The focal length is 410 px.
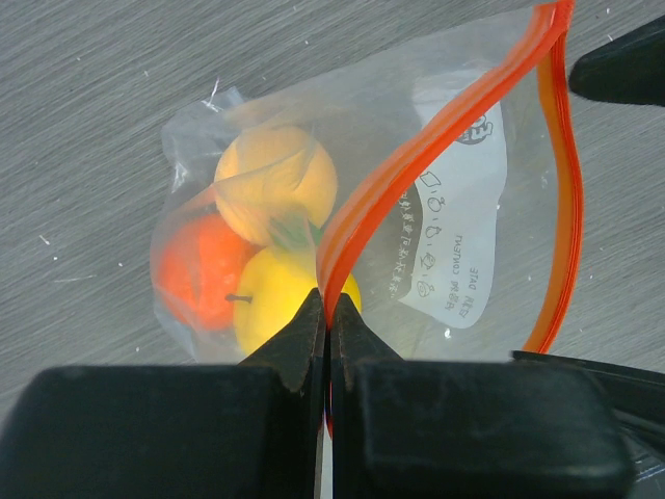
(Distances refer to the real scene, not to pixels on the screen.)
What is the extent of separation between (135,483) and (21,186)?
394 millimetres

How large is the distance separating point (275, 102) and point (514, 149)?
0.192 meters

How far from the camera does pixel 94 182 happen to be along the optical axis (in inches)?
12.98

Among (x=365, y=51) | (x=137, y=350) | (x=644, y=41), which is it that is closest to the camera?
(x=644, y=41)

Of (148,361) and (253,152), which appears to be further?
(148,361)

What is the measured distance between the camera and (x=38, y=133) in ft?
1.074

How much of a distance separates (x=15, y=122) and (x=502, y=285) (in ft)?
1.367

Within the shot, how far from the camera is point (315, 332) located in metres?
0.102

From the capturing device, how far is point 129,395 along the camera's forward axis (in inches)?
1.30

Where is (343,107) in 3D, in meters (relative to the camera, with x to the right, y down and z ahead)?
(0.009, -0.113, 0.320)

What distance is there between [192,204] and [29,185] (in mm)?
138

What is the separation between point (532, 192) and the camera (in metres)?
0.320

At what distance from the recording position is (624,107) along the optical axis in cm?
31.1

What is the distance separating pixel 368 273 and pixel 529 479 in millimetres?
299

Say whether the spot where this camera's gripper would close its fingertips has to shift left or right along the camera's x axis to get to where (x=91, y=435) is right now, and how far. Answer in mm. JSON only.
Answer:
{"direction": "left", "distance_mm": 16}

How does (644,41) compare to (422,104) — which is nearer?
(644,41)

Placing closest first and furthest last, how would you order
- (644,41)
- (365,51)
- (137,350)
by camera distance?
(644,41)
(365,51)
(137,350)

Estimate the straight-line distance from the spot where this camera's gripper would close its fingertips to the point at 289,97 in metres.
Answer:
0.221

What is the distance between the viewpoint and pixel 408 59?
0.313 m

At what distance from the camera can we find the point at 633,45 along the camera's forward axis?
4.34 inches

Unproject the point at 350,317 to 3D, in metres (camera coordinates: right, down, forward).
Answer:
(0.005, 0.019, 0.114)

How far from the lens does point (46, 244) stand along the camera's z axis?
1.102 feet

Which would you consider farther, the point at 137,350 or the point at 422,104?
the point at 137,350

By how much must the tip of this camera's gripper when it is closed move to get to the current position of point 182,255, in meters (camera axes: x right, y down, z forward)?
(-0.117, -0.014, 0.173)

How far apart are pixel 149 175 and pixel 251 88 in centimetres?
10.8

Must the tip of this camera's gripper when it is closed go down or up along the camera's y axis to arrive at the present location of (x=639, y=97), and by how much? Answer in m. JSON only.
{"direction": "up", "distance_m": 0.064}

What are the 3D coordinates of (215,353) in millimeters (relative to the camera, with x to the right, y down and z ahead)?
(-96, 84, 333)
